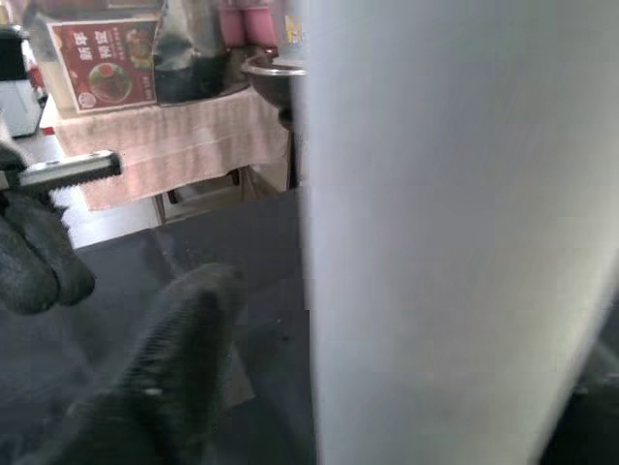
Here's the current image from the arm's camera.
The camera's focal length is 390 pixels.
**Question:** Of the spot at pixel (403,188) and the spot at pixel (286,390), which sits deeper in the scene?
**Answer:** spot at pixel (286,390)

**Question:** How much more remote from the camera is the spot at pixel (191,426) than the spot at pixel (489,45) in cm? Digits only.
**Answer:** 3.0

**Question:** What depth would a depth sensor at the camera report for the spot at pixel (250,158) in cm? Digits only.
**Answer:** 95.0

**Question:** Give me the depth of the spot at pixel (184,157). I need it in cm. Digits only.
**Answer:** 85.7

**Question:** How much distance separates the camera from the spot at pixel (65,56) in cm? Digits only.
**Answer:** 70.4

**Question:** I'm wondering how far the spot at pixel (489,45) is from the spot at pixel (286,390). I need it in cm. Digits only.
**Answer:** 23.9

